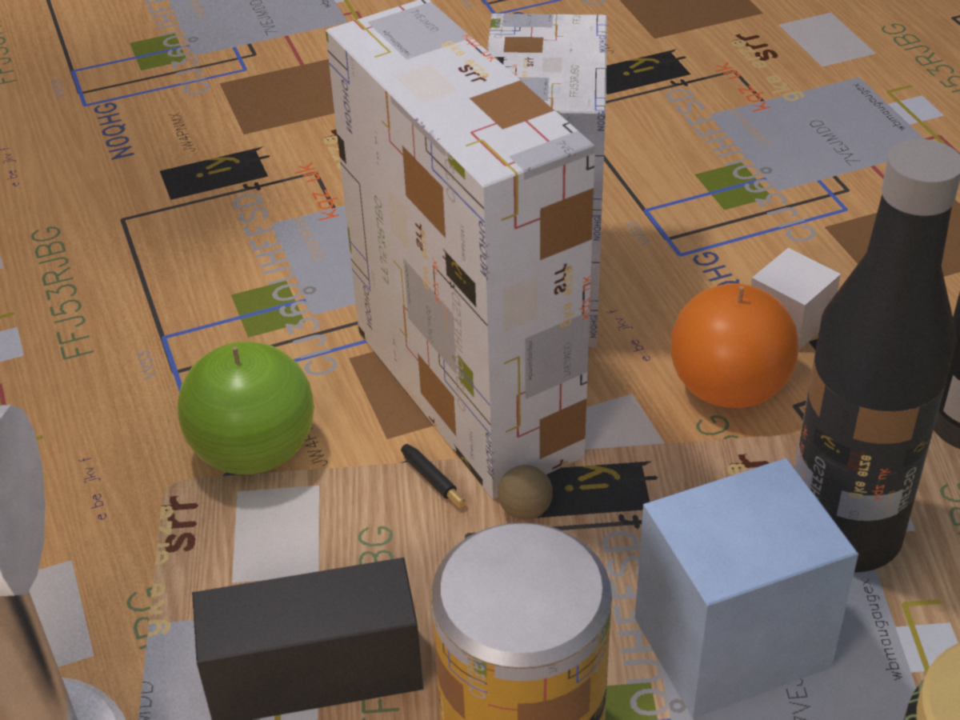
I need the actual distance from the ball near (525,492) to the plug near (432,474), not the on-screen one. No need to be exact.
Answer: 6 centimeters
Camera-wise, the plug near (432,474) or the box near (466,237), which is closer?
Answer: the box
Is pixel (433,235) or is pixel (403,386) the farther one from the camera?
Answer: pixel (403,386)
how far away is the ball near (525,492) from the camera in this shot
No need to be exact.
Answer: 75 centimeters
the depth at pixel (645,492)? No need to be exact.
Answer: 79 centimeters
